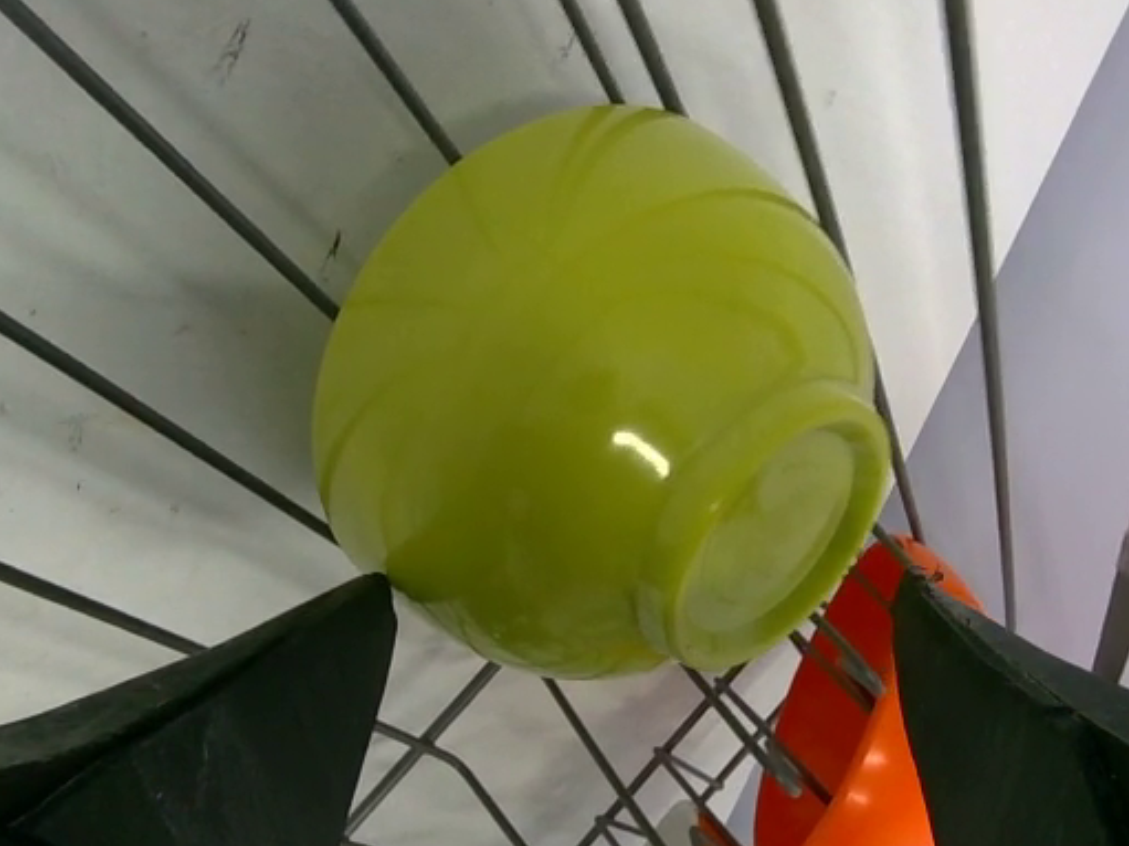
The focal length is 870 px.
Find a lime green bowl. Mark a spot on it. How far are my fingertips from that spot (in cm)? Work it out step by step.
Where the fingertips would meet: at (638, 598), depth ~ 14.9 cm
Lime green bowl: at (599, 438), depth ~ 11.7 cm
Ahead = object depth - fingertip depth = 11.7 - 14.9 = -3.2 cm
Right of the fingertips ~ -0.4 cm
Down from the fingertips ~ -2.6 cm
Distance = sqrt(ahead**2 + right**2 + down**2) = sqrt((-3.2)**2 + (-0.4)**2 + (-2.6)**2) = 4.1 cm
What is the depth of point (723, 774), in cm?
34.2
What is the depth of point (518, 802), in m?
0.288
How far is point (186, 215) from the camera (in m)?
0.133
